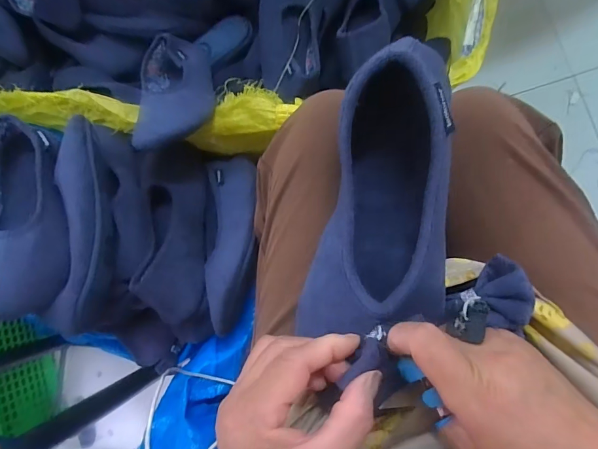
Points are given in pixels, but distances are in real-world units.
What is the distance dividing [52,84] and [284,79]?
445 millimetres

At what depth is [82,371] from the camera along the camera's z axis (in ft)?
2.73

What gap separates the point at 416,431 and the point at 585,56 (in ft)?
2.84

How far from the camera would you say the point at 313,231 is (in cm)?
29.8

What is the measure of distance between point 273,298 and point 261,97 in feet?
0.84

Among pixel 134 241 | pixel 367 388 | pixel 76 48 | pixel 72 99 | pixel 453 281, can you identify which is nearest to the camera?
pixel 367 388

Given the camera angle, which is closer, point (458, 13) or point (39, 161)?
point (39, 161)

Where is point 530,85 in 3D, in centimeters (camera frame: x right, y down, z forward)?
(47.4, -28.5, 77.7)

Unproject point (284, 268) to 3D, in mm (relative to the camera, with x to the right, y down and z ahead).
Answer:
(-11, 35, 308)

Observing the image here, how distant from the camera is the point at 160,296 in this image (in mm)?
448

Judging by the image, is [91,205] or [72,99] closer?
[91,205]

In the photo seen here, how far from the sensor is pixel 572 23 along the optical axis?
764mm

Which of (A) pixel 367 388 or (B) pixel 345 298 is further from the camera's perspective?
(B) pixel 345 298

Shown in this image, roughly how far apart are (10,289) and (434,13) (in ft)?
2.64

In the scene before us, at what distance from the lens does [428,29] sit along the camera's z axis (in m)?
0.73

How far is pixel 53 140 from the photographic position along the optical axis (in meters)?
0.46

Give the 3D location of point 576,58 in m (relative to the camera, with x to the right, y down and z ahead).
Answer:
(0.560, -0.335, 0.764)

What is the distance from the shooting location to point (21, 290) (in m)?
0.38

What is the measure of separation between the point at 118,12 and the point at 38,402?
0.78 metres

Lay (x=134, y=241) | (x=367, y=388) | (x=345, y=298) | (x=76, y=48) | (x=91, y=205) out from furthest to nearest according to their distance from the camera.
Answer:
(x=76, y=48)
(x=134, y=241)
(x=91, y=205)
(x=345, y=298)
(x=367, y=388)

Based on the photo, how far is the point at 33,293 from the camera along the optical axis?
38.0 cm

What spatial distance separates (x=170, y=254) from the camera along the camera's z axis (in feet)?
1.47

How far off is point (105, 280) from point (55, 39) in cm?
57.3
